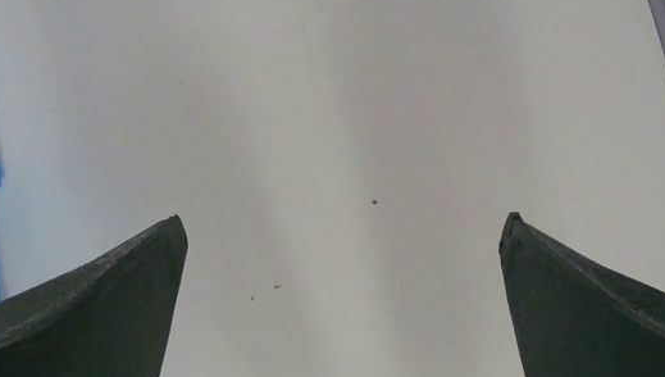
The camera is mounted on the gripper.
(1) Depth reading at pixel (156, 201)?
Solution: 36.4 cm
(2) Is pixel (144, 164) less than 80 cm out from the lens?
Solution: yes
(3) How far does the camera sit from pixel (579, 127)?
Solution: 35.4 cm
(4) ok so pixel (153, 323) and pixel (478, 251), which one is further away from the camera in this shot
Solution: pixel (478, 251)
(5) Where along the depth axis is pixel (652, 126), counting from the camera?
Solution: 35.2 cm
(6) Give the depth of pixel (373, 344) relative to the camera.
Solution: 36.2 cm
